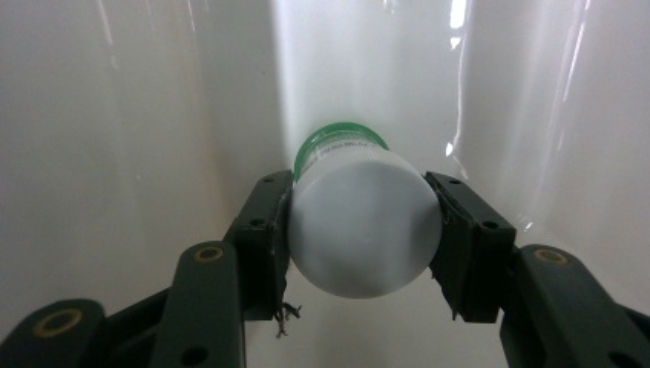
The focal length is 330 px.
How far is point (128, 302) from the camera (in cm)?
17.9
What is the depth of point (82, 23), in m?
0.125
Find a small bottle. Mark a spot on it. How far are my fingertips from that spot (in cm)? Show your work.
Where the fingertips would meet: at (350, 203), depth ≈ 11.2 cm
Small bottle: at (364, 218), depth ≈ 8.4 cm
Forward = object depth - fingertip depth = 8.4 - 11.2 = -2.8 cm
Right of the fingertips ≈ 0.1 cm
Down from the fingertips ≈ 0.2 cm
Total distance = √(forward² + right² + down²) = √((-2.8)² + 0.1² + 0.2²) = 2.8 cm
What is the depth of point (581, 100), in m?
0.145
